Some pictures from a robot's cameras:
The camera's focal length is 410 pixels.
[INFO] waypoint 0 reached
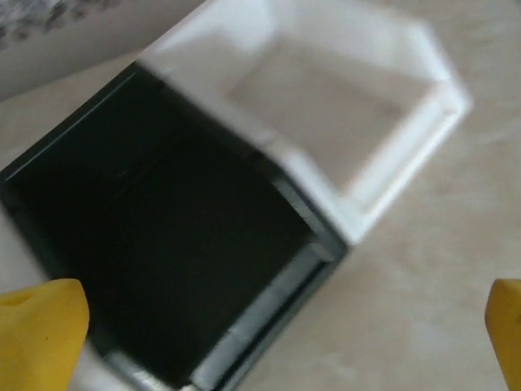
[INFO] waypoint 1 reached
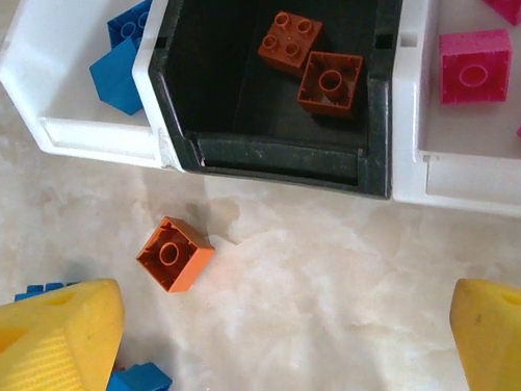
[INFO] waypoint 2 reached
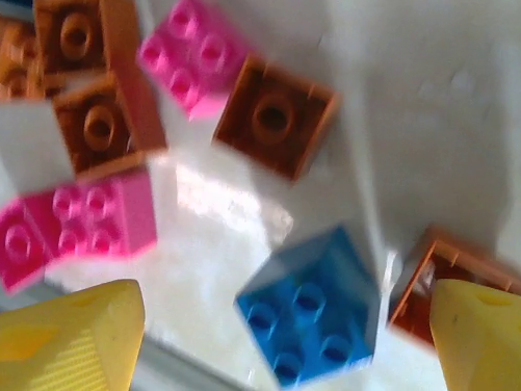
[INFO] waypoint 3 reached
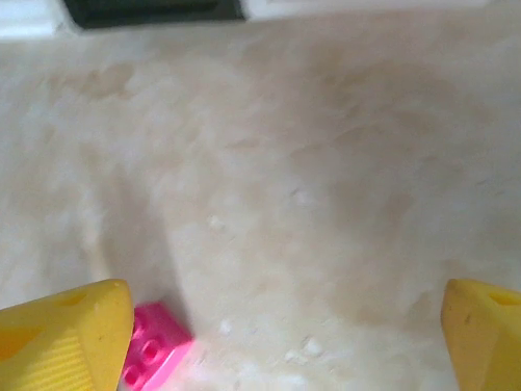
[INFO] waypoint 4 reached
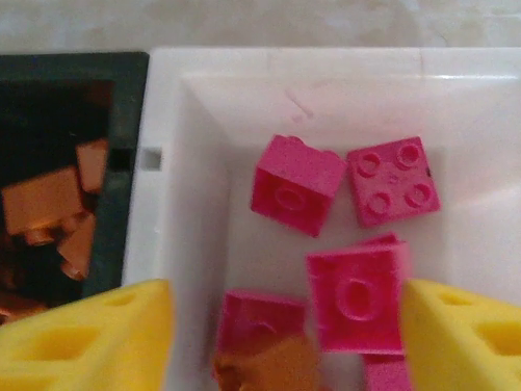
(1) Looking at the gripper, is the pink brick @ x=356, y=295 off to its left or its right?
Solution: Right
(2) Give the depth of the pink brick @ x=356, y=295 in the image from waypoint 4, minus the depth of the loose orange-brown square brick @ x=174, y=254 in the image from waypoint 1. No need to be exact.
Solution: -11 cm
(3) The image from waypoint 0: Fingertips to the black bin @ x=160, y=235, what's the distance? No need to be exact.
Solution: Approx. 22 cm
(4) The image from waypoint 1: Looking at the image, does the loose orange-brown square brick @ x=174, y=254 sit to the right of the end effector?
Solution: No
